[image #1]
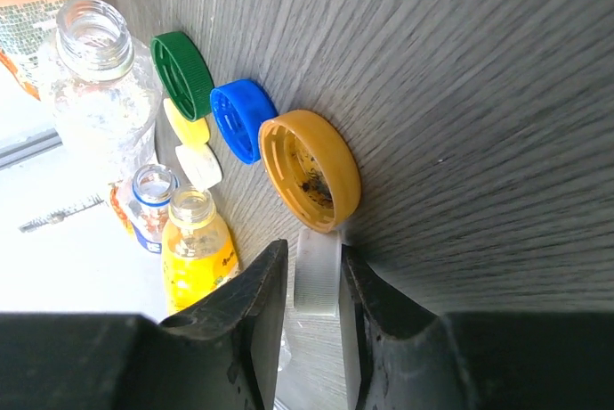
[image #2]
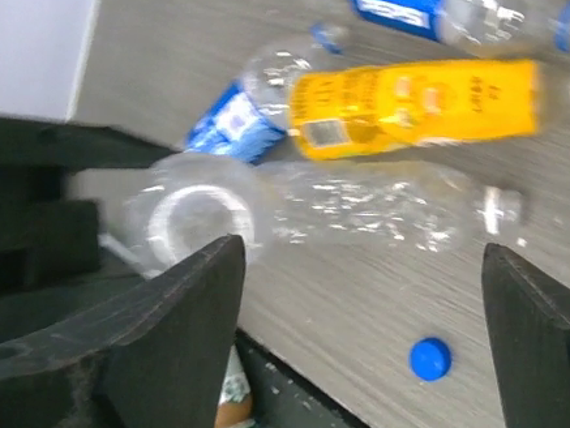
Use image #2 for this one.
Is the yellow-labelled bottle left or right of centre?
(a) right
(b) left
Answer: (a) right
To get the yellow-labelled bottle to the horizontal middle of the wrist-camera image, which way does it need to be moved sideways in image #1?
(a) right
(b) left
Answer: (a) right
